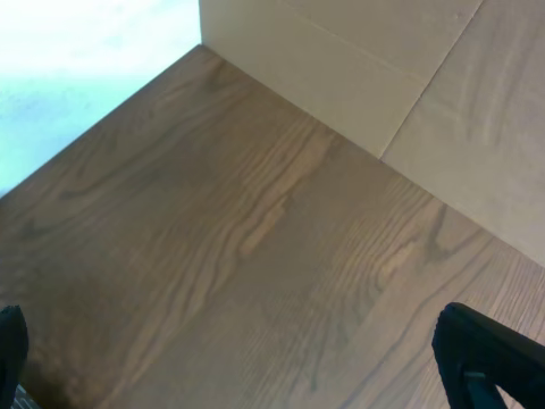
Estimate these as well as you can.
**Question:** how far away is pixel (195, 378) from the camera in this shot
**Answer:** Around 46.6 cm

**Question:** Using depth, how far is pixel (182, 253) from pixel (531, 230)?
**Answer:** Around 48.8 cm

**Question:** Estimate the real-world distance between pixel (128, 295) and pixel (195, 378).
**Answer:** Around 14.5 cm

**Question:** Where along the depth axis is pixel (167, 250), counting from the camera?
**Answer:** Around 53.5 cm

**Question:** the depth at pixel (531, 230)?
**Answer:** Around 53.7 cm

**Question:** What is the distance between the camera and pixel (182, 253)?
**Answer:** Around 53.6 cm

**Question:** Determine the distance from pixel (287, 322) to pixel (73, 291).
**Answer:** Around 30.5 cm

